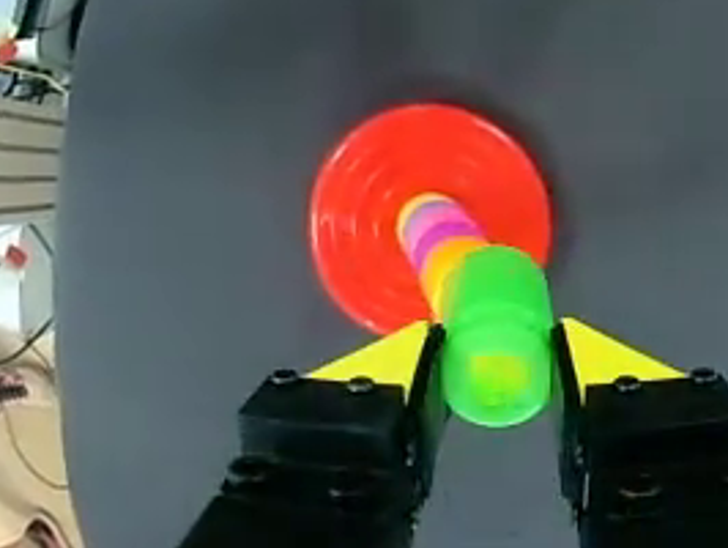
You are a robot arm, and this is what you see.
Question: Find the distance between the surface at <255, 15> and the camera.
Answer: 398 millimeters

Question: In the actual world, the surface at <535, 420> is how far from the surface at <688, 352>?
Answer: 137 millimeters

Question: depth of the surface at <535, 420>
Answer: 441 millimeters

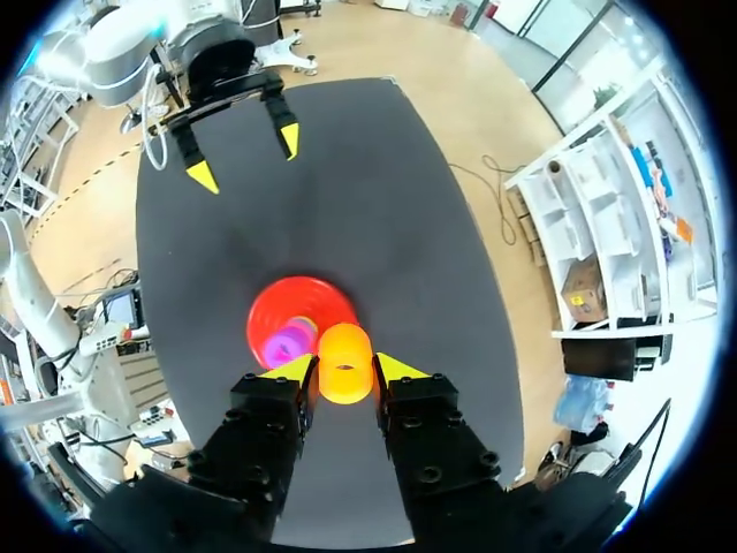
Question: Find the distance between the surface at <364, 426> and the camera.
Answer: 354 millimeters

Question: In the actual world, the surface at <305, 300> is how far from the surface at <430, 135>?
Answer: 427 millimeters

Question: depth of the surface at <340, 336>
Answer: 135 millimeters

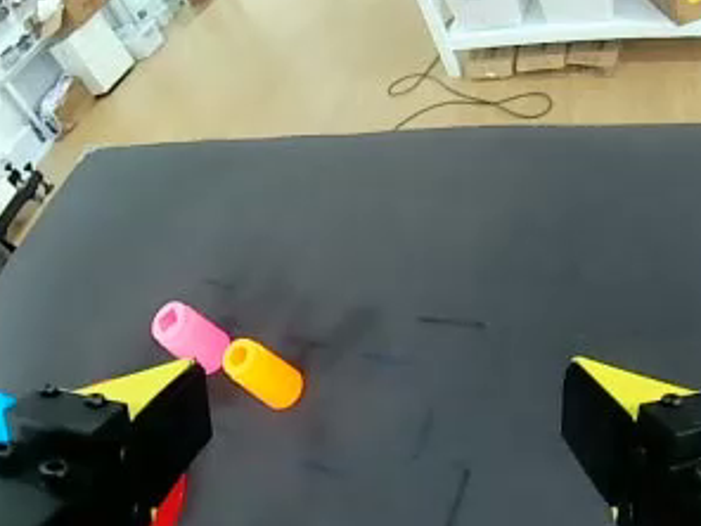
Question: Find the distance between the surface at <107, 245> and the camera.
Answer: 584 millimeters

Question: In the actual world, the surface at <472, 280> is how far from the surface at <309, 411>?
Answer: 141 millimeters

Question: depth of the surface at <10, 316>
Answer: 617 millimeters

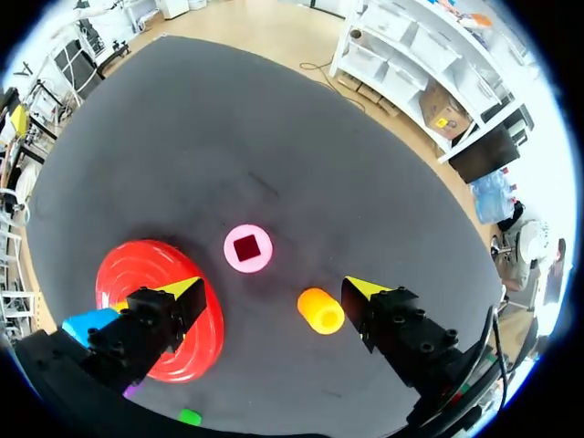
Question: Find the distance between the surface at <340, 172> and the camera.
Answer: 208 millimeters

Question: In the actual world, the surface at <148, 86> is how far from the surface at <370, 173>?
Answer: 387 millimeters

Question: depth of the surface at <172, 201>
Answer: 190 millimeters

